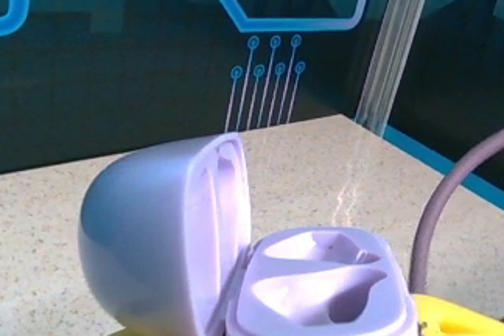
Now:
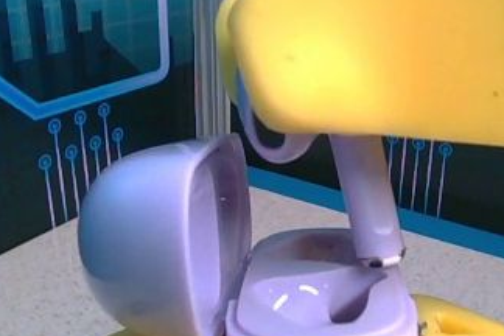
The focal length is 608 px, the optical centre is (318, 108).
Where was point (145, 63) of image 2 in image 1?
[342, 8]
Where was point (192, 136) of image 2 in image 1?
[358, 89]
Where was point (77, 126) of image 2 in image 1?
[270, 49]
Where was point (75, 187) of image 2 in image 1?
[252, 103]
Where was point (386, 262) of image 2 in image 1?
moved
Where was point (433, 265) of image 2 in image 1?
out of view
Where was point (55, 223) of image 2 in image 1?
[227, 129]
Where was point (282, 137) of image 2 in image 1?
moved
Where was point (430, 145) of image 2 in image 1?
out of view
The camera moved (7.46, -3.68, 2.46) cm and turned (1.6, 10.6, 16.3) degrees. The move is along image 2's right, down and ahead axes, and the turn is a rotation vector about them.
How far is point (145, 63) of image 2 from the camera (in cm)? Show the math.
Same point in image 1: (342, 8)
Lens distortion: small
With the camera's turn undone = (342, 8) rotated by (-1.6, -10.6, -16.3) degrees = (203, 37)
Shift in x = 203 - 145 = 58 px
Pixels from centre = 203 - 318 = -115 px
Depth = (focal length · move right - pixels from centre · move ahead) / shift = (608 · 7.46 - (-115) · 2.46) / 58 = (4535.68 - (-282.9)) / 58 = 4818.58 / 58 = 83.1 cm
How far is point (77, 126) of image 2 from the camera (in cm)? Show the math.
Same point in image 1: (270, 49)
Lens distortion: small
With the camera's turn undone = (270, 49) rotated by (-1.6, -10.6, -16.3) degrees = (143, 97)
Shift in x = 143 - 77 = 66 px
Pixels from centre = 143 - 318 = -175 px
Depth = (focal length · move right - pixels from centre · move ahead) / shift = (608 · 7.46 - (-175) · 2.46) / 66 = (4535.68 - (-430.5)) / 66 = 4966.18 / 66 = 75.2 cm
